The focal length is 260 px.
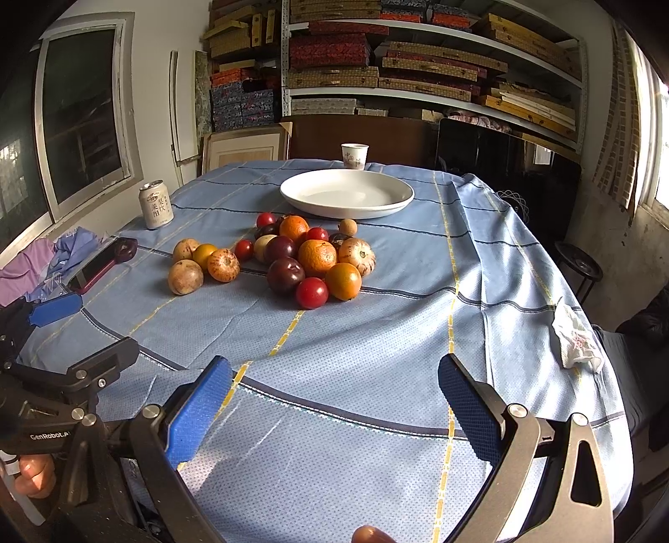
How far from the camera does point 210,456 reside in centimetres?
12.1

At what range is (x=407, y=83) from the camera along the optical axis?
1.06 meters

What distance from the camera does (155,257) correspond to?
34.1 centimetres

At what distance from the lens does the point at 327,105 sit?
1.27 meters

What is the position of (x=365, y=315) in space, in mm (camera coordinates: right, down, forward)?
(28, 30, 251)

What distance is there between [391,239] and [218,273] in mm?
247

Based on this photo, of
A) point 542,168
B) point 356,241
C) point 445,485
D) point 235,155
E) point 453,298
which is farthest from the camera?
point 235,155

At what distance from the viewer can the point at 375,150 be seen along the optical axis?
1321mm

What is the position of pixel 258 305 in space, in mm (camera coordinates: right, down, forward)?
(-81, 22, 258)

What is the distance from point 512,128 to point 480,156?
41.7cm

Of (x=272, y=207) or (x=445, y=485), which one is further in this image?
(x=272, y=207)

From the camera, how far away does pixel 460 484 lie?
4.57 inches

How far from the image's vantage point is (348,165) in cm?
63.6

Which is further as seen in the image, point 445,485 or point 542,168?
point 542,168

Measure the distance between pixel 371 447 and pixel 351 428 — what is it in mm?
19

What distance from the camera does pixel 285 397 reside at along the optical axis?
0.544 feet

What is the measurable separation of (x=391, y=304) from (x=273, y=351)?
0.428 feet
